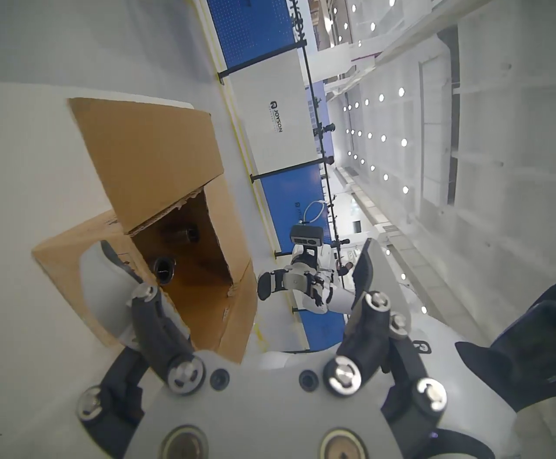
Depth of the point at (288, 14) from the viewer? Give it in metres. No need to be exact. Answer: Around 2.2m.
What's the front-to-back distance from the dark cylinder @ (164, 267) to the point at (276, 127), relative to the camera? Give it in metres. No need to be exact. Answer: Around 2.4m.
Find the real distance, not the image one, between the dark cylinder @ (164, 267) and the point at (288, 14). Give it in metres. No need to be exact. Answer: Around 3.2m.
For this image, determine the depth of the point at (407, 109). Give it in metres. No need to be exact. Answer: Around 5.0m.
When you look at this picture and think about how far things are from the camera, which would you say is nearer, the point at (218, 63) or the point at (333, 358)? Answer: The point at (333, 358).
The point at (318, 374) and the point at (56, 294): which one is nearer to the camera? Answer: The point at (318, 374).
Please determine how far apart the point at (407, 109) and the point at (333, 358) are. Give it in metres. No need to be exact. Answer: Around 6.8m.
